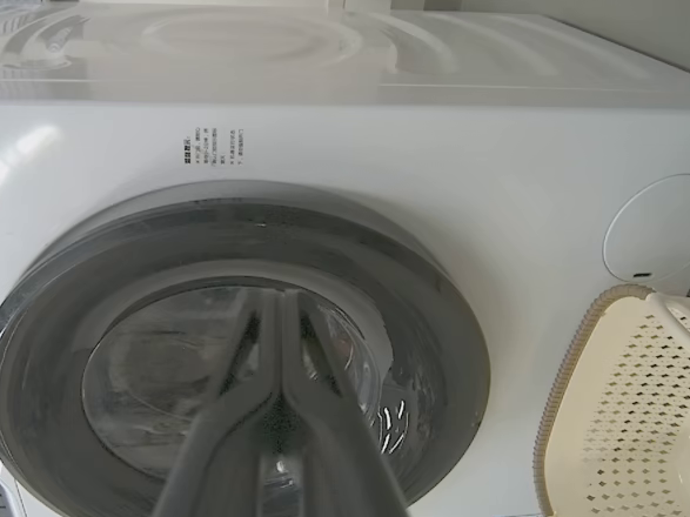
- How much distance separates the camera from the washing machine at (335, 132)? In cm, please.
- About 42.0 centimeters.
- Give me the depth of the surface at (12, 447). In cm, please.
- Maybe 49.8 centimeters.
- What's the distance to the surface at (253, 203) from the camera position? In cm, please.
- The depth is 40.2 centimeters.
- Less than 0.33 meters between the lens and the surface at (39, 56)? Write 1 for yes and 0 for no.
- 0
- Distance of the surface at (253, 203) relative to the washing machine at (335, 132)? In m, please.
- My estimate is 0.081 meters.
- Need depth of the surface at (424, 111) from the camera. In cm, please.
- It's about 42.3 centimeters away.
